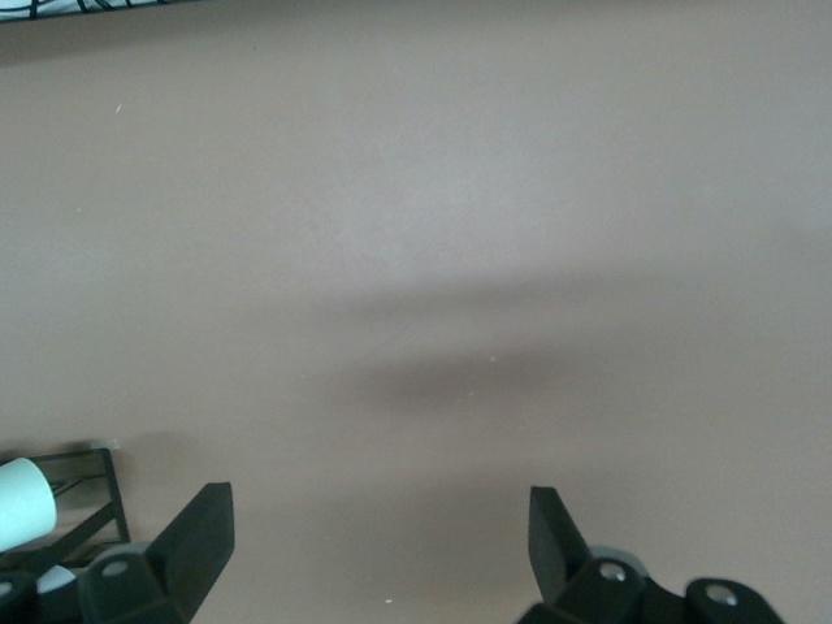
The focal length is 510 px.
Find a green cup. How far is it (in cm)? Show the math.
Pixel: (22, 502)
Edges: (28, 459), (28, 541)
Size in the image = 541 − 459 = 82 px
Actual size ≈ 7.2 cm
Distance = focal length × actual size ÷ size in the image = 510 × 7.2 ÷ 82 = 44.8 cm
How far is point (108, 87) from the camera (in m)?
0.498
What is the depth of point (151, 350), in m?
0.533
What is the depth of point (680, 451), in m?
0.523
